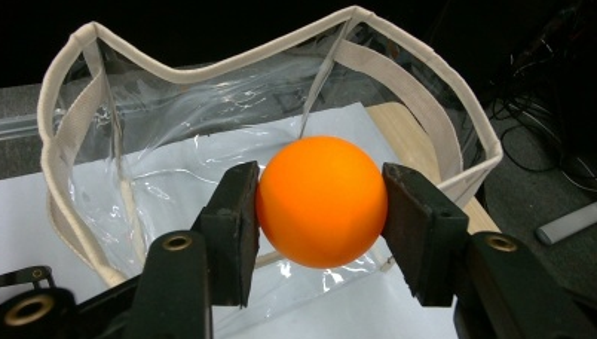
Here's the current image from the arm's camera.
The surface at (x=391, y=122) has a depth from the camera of 0.52 metres.
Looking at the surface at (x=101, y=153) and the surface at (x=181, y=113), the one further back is the surface at (x=101, y=153).
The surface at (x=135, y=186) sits 0.37 metres from the camera.
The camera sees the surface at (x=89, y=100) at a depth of 0.22 metres.
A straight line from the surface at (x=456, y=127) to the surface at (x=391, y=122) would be 0.25 metres long.
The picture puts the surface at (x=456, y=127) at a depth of 0.28 metres.
